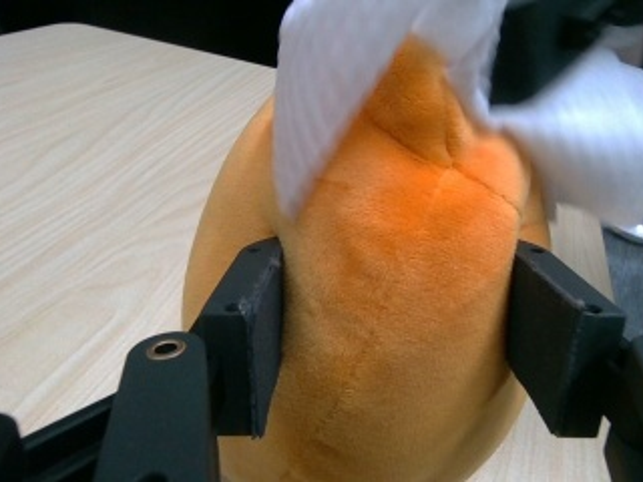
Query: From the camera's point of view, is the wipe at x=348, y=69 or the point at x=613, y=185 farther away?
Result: point at x=613, y=185
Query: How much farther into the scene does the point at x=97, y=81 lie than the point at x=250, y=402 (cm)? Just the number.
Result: 33.4
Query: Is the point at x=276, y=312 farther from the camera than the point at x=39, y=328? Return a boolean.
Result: false
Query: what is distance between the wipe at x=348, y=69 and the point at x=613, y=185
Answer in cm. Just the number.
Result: 7.1
